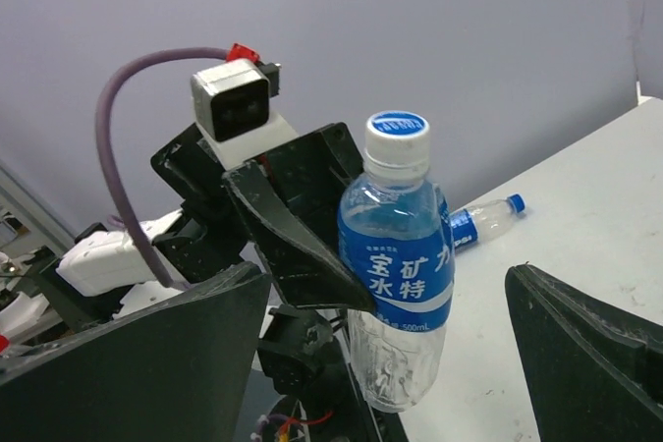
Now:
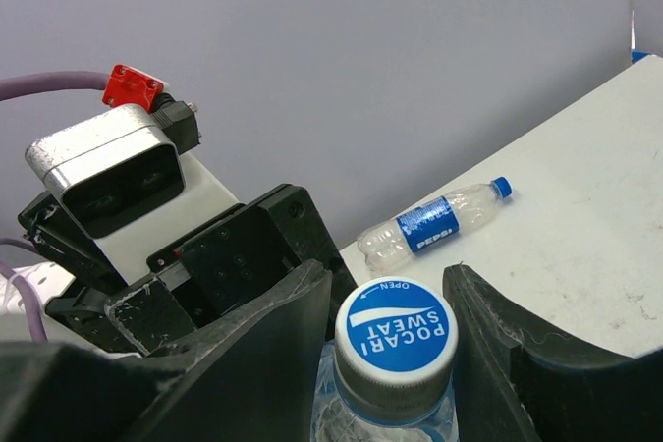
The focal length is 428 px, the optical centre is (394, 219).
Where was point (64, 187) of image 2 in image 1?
moved
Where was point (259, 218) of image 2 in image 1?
moved
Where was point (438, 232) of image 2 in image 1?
[460, 238]
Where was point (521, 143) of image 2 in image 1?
[535, 170]
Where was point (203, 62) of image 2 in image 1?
hidden
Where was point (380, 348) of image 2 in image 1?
moved
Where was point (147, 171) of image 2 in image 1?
moved
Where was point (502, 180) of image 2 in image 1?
[517, 197]
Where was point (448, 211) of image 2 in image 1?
[468, 220]
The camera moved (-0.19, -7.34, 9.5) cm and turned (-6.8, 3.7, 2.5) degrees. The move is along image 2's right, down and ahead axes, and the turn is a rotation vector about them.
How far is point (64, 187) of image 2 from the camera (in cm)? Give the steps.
Same point in image 1: it moved, so can't triangulate
Depth by eye ≈ 14.3 cm
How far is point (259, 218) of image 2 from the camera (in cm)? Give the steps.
Same point in image 1: it moved, so can't triangulate
Depth by eye ≈ 19.3 cm
